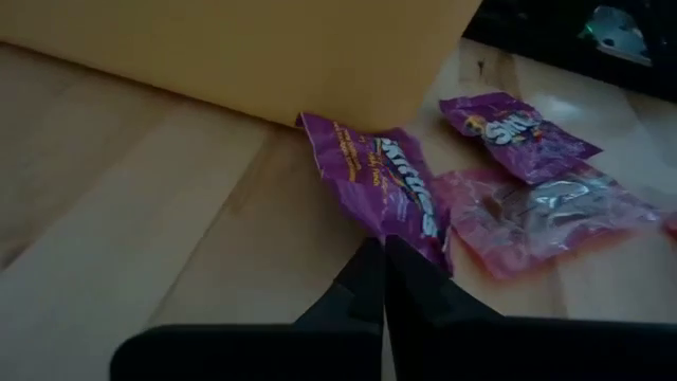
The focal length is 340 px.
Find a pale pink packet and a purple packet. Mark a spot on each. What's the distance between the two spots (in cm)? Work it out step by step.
Pale pink packet: pixel (520, 221), depth ≈ 15.0 cm
Purple packet: pixel (536, 151), depth ≈ 17.7 cm
Difference across the image ≈ 4.0 cm
Depth difference = 17.7 - 15.0 = 2.7 cm
Total distance = √(difference across the image² + depth difference²) = √(4.0² + 2.7²) = 4.8 cm
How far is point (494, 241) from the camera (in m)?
0.14
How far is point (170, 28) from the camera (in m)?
0.13
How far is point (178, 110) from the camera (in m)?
0.16
